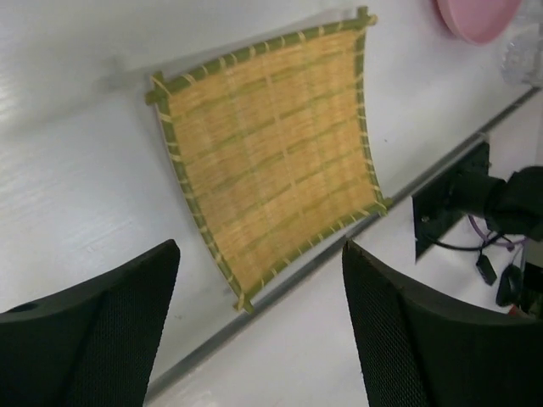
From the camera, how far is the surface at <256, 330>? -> 36.3 cm.
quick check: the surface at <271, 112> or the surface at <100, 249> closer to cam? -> The surface at <100, 249>.
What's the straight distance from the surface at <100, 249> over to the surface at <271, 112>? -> 17.9 cm.
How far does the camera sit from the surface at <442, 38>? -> 40.7 cm.
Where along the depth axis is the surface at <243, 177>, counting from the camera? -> 29.9 cm.
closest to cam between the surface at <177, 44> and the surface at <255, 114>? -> The surface at <177, 44>.
